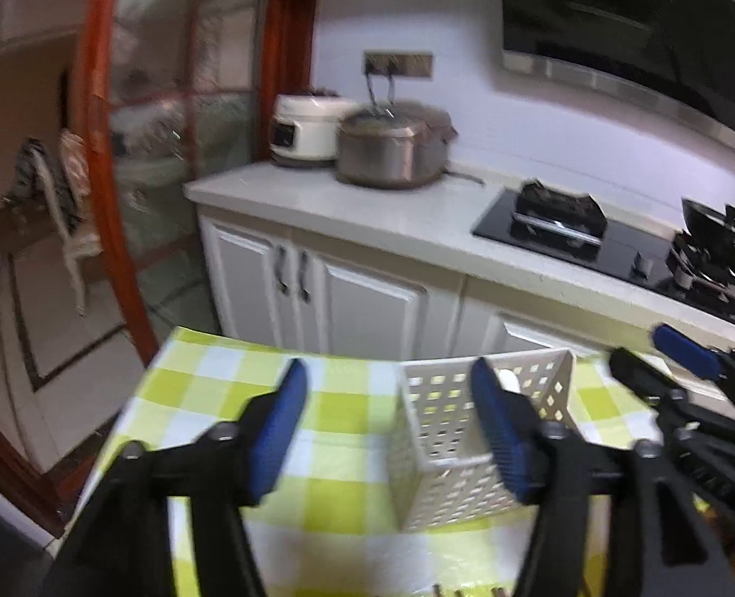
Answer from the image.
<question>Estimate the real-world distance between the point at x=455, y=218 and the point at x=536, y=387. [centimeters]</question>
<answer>46.0 centimeters.</answer>
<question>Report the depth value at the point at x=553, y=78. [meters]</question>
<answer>0.675 meters.</answer>
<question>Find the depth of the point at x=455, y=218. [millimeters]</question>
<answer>647 millimeters.</answer>
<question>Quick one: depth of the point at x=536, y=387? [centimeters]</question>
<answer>25.5 centimeters.</answer>
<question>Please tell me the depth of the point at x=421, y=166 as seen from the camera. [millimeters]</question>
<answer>768 millimeters.</answer>
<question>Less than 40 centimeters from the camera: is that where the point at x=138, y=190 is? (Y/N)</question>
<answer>N.</answer>
